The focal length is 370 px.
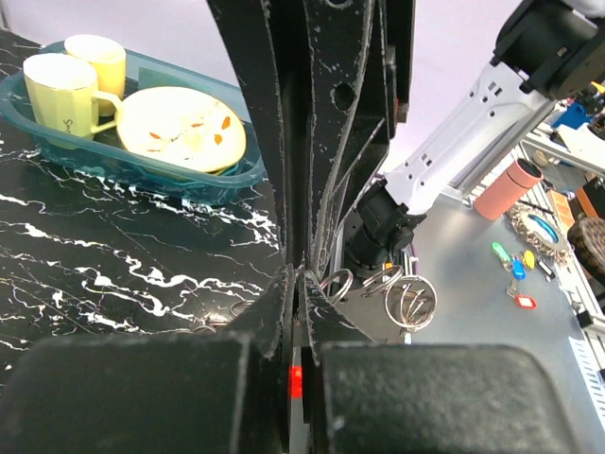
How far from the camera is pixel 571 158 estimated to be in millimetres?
1198

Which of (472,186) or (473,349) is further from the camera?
(472,186)

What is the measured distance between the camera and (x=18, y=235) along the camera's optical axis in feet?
1.46

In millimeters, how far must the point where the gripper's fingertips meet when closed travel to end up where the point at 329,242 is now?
24

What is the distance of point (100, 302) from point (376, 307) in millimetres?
363

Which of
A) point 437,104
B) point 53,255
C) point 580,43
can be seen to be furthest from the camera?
point 437,104

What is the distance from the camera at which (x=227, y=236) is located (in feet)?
1.81

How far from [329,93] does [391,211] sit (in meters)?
0.39

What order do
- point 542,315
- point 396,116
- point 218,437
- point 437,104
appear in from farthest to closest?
point 437,104
point 542,315
point 396,116
point 218,437

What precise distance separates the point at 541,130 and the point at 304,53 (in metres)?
1.39

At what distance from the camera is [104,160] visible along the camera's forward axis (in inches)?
20.41

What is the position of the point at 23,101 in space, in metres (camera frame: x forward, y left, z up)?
(0.488, 0.376, 0.172)

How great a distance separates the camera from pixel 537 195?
3.211 feet

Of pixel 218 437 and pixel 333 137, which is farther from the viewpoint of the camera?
pixel 333 137

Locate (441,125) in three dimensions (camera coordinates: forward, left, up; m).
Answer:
(0.453, -0.171, 0.130)

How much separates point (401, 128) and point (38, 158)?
2.156 ft

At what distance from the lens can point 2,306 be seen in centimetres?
39.3

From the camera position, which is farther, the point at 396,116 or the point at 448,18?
the point at 448,18

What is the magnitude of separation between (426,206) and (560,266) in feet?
1.67

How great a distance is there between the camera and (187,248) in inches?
20.31

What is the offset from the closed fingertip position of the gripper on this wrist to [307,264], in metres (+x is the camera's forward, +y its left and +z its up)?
(0.009, -0.004, 0.005)

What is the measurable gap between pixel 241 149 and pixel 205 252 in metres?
0.19

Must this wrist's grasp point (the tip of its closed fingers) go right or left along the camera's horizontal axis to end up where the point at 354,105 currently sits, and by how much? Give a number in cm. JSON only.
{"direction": "right", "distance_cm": 2.0}

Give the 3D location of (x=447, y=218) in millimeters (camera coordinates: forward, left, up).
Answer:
(773, -302, 26)

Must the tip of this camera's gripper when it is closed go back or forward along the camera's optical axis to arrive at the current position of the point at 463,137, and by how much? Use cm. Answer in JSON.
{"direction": "forward", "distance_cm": 28.2}

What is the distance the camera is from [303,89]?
14.7 centimetres

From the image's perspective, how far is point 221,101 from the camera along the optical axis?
0.66 metres
